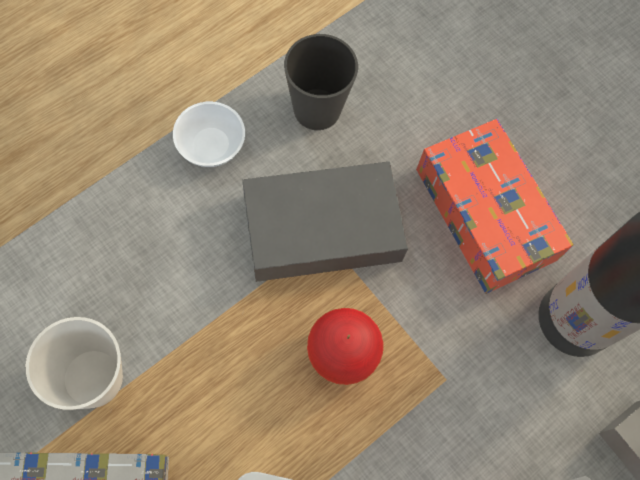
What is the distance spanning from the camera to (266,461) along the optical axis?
32.93 inches

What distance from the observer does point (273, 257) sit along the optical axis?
866mm

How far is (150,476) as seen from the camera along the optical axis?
31.12 inches

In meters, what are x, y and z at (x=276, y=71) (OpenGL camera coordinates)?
(-0.055, 0.213, -1.000)

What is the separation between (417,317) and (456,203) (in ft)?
0.45

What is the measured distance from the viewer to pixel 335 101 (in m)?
0.90

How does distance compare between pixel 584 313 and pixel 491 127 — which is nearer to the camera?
pixel 584 313

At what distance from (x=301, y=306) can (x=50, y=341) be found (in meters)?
0.27

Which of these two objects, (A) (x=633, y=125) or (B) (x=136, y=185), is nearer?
(B) (x=136, y=185)

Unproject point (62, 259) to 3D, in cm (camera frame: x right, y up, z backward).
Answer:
(-29.3, -2.2, -90.2)

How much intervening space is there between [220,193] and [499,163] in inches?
12.86

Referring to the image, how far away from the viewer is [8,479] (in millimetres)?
783

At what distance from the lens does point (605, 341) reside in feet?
2.69

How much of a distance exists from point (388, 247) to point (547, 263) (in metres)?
0.19

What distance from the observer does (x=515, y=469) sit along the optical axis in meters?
0.85

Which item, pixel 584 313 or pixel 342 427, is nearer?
pixel 584 313

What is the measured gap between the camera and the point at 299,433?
0.85m
